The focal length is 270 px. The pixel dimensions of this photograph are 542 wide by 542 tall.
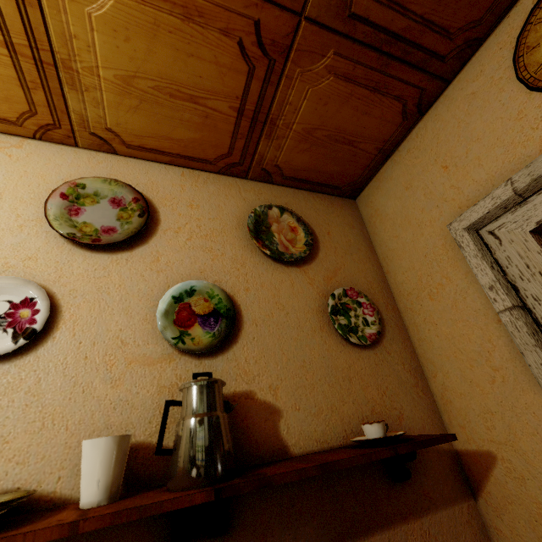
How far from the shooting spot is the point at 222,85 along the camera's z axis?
3.79 ft

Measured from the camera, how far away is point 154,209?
1.27 meters

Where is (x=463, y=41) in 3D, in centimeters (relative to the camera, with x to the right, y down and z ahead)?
(81, -96, 114)

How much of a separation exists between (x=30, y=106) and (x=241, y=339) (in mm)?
1300

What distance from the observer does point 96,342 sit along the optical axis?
0.91 metres

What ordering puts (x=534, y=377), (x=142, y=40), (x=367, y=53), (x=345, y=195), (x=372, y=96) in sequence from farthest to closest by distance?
(x=345, y=195), (x=372, y=96), (x=367, y=53), (x=142, y=40), (x=534, y=377)

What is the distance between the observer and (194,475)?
651mm

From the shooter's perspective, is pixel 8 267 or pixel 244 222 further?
pixel 244 222

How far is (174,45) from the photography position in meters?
1.02

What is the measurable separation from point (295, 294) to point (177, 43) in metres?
1.11

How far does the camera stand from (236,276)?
124 cm

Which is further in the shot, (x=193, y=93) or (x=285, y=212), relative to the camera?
(x=285, y=212)

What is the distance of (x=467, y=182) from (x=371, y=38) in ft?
2.35

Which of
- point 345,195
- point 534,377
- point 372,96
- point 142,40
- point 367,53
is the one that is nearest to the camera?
point 534,377

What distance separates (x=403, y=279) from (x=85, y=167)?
1.68m

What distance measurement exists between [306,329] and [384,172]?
3.62ft

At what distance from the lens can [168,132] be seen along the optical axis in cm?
130

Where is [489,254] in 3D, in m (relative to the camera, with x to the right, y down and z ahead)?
(0.87, -0.07, 1.08)

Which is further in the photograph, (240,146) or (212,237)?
(240,146)

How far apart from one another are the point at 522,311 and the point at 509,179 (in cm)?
48

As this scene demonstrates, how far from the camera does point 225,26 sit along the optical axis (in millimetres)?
991

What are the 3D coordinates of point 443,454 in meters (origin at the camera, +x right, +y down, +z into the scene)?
(0.72, 0.77, 1.14)

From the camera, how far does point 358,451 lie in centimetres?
82
